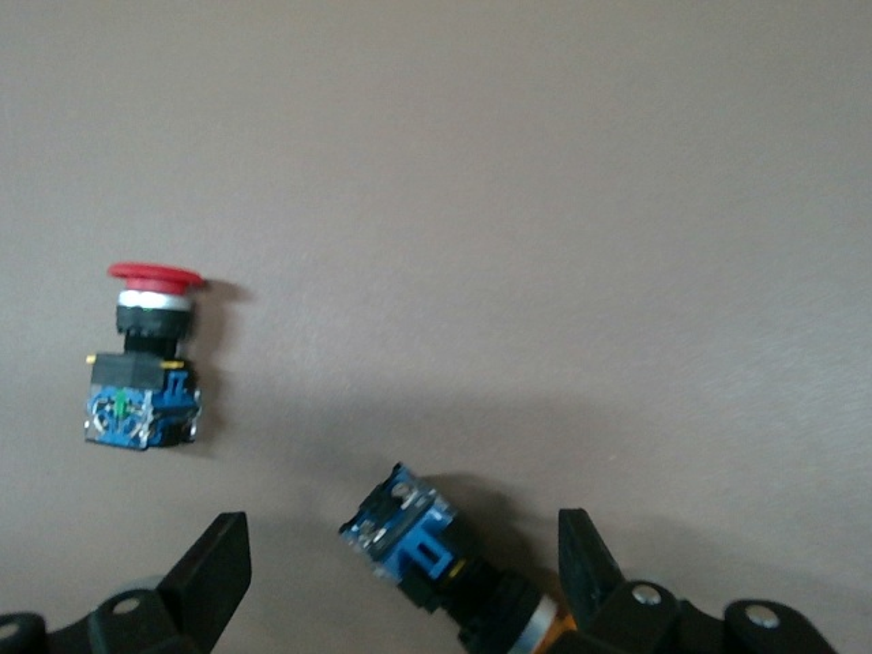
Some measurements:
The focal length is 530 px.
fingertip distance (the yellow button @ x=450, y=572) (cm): 2
